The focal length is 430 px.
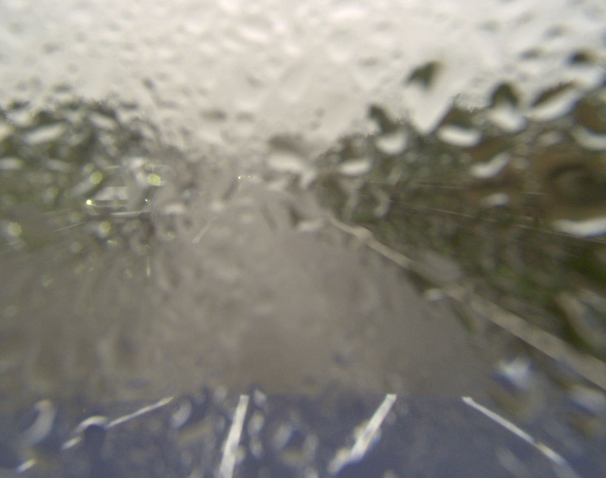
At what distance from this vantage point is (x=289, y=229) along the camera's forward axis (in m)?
12.2

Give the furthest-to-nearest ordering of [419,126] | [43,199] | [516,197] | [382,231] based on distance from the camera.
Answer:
[419,126]
[43,199]
[382,231]
[516,197]

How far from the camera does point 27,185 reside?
3028cm

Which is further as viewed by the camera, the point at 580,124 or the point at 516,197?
the point at 580,124

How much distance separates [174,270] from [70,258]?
8.49ft

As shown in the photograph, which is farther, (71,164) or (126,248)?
(71,164)

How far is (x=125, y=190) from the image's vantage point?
1112 centimetres

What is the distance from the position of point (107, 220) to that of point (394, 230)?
7555 mm

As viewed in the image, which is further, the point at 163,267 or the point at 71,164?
the point at 71,164

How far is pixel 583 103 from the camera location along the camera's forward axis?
42033 millimetres

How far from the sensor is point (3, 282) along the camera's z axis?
654 centimetres

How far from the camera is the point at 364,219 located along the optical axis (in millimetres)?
12836

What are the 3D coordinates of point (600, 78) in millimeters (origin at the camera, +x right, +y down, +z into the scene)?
(26035, -14595, 41082)

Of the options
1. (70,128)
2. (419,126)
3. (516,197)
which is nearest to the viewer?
(516,197)

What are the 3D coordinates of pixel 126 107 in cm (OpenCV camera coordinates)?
(-2826, -2065, 6332)

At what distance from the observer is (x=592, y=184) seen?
647cm

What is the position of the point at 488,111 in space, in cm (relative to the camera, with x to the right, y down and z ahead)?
(2572, -1856, 6415)

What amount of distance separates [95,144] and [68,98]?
7278 mm

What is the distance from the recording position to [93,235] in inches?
423

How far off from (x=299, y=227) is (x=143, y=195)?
14.6ft

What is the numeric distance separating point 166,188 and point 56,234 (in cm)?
366

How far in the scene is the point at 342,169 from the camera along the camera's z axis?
2423cm

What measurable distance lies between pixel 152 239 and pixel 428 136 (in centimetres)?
7327
